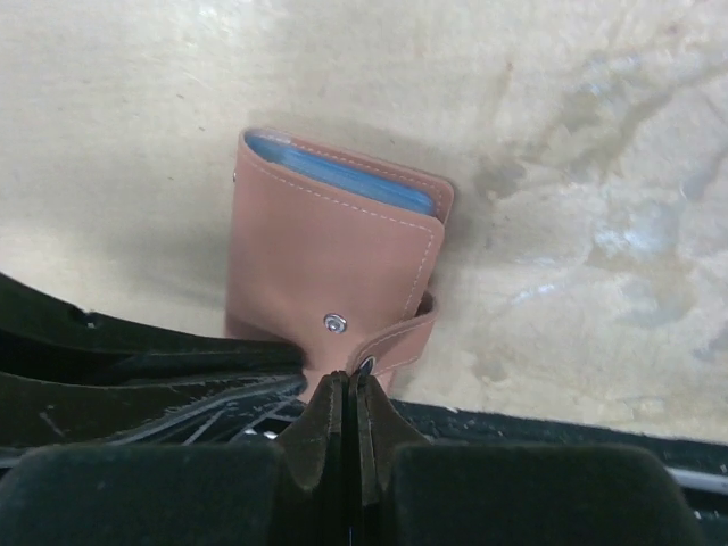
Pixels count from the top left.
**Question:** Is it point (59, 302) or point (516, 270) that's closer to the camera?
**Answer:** point (59, 302)

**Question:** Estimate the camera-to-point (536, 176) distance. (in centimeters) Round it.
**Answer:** 15

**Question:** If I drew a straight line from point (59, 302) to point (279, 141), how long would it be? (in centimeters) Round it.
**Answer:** 8

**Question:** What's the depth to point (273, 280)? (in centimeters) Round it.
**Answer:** 18

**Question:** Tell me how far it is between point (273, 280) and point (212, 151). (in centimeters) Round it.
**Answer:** 5

